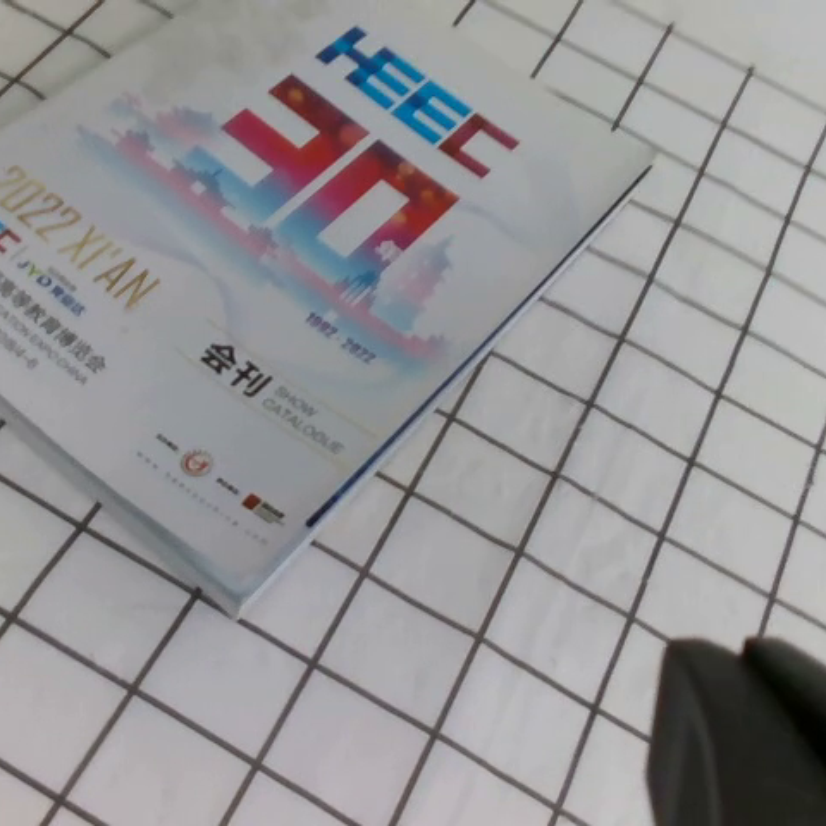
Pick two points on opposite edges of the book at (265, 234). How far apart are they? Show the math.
Actual size ≈ 20.7 cm
Edge pixels: (90, 74), (439, 394)
Size in pixels = √((439 - 90)² + (394 - 74)²) = 473 px
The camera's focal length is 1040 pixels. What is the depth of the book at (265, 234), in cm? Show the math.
Distance = focal length × actual size / size in pixels = 1040 × 20.7 / 473 = 45.5 cm
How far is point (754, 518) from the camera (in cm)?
43.1
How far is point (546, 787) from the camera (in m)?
0.36
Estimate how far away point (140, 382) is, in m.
0.39
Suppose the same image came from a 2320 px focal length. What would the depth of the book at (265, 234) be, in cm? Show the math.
Distance = focal length × actual size / size in pixels = 2320 × 20.7 / 473 = 101.5 cm
